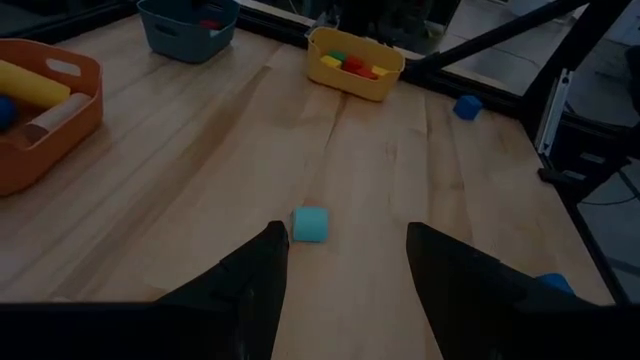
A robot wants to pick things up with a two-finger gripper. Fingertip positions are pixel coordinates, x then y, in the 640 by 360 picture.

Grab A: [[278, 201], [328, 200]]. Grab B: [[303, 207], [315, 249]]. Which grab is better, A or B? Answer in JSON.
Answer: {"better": "B", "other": "misses"}

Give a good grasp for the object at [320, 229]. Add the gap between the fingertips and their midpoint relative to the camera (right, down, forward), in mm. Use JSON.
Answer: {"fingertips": [[281, 226], [335, 227]], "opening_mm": 52, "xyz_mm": [-12, 40, 299]}

